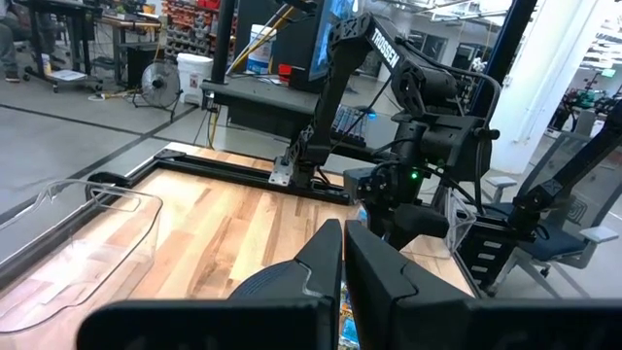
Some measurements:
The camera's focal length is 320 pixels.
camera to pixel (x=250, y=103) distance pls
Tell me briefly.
Close to 44.8 inches.
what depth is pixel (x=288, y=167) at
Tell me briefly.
Pixel (x=288, y=167) sits about 30.5 inches away.
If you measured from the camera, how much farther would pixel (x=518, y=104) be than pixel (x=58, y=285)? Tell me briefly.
Looks like 117.8 inches.
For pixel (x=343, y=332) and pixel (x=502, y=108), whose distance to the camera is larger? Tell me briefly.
Probably pixel (x=502, y=108).
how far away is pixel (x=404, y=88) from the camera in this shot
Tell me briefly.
About 16.3 inches from the camera.
